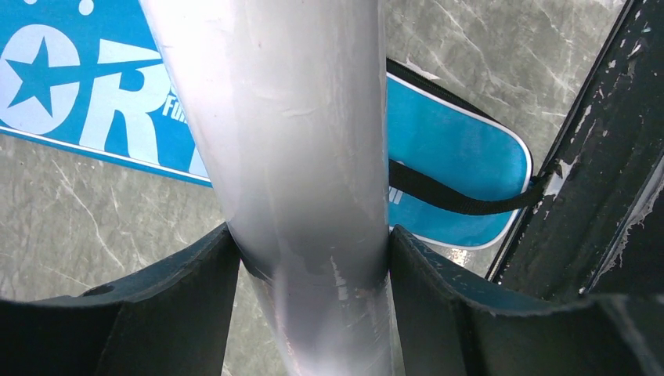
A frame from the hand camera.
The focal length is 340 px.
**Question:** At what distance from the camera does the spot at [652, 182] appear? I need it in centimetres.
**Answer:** 25.3

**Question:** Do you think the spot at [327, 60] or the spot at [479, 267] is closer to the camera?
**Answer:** spot at [327, 60]

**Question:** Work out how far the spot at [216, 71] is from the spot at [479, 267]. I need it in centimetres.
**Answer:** 26.8

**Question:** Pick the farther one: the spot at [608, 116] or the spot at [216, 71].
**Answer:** spot at [608, 116]

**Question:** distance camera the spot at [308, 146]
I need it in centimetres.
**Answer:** 8.6

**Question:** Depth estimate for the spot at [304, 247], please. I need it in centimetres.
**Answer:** 10.5

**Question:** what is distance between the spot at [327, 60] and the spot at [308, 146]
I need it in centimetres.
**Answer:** 2.1

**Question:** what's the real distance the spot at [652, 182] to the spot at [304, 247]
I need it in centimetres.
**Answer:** 29.2

